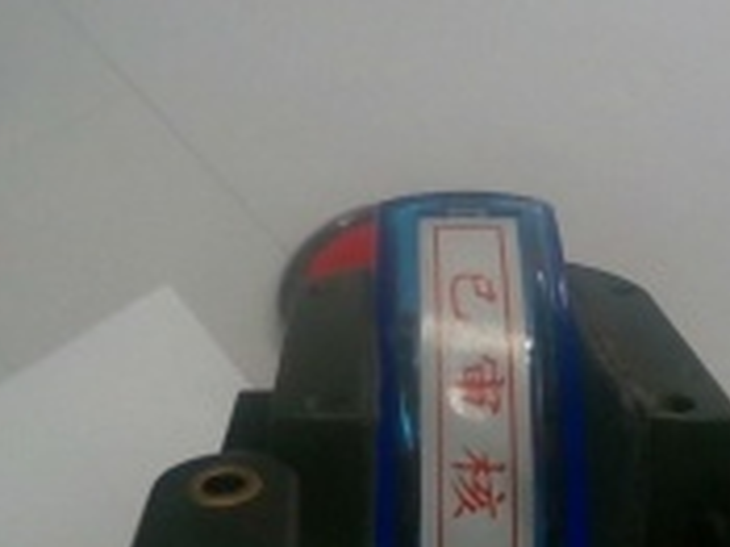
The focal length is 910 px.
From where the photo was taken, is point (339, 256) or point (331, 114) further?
point (331, 114)

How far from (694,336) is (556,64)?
128 mm

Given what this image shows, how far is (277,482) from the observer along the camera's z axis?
0.070 metres

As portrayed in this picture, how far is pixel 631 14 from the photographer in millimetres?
356

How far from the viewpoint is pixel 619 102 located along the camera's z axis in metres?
0.326

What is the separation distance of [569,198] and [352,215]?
0.073 metres

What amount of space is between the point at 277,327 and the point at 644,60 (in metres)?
0.173

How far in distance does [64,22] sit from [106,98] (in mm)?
58

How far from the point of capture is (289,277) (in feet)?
0.917

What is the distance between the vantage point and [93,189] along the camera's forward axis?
325 mm

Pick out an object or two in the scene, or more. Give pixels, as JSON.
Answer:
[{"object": "blue stamp", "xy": [473, 419]}]

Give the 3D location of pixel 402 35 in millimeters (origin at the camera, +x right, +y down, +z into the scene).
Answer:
(15, -94, 361)

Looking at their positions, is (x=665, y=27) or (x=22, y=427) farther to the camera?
(x=665, y=27)

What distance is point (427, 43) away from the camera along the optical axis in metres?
0.356

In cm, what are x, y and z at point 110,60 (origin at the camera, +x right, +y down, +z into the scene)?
(-10.3, -8.6, 37.0)

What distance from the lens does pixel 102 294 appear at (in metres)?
0.295

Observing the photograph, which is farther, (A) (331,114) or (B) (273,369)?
(A) (331,114)

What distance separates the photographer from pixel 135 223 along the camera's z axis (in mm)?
313
